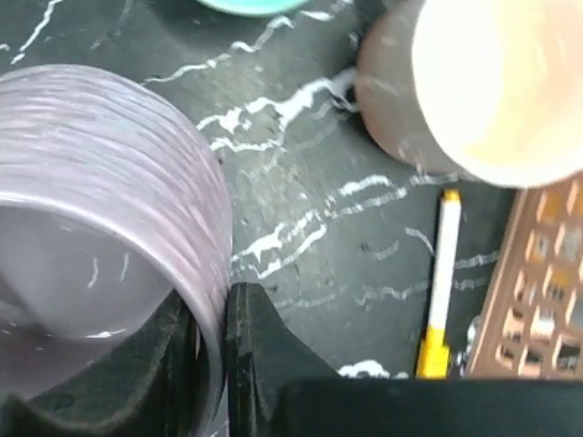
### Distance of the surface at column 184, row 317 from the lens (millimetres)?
Around 113mm

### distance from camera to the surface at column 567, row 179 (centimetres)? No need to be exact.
Around 29cm

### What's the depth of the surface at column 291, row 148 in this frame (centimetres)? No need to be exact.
Around 29cm

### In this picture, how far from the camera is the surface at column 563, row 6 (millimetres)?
Around 227mm

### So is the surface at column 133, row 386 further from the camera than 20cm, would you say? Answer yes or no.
No

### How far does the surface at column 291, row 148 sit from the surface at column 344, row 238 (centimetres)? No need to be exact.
Around 6cm

